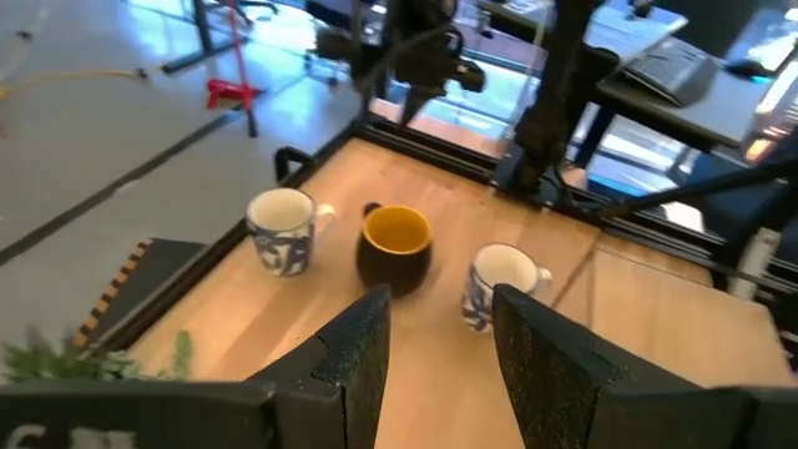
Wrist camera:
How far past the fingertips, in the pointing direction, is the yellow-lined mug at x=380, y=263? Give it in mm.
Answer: Approximately 369 millimetres.
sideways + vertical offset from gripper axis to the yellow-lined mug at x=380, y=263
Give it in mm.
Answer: The alignment correction needed for the yellow-lined mug at x=380, y=263 in the gripper's own frame is 39 millimetres to the left and 161 millimetres down.
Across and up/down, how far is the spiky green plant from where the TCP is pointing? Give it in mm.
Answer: Slide 328 millimetres to the left and 173 millimetres down.
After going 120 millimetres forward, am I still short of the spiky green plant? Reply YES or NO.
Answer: YES.
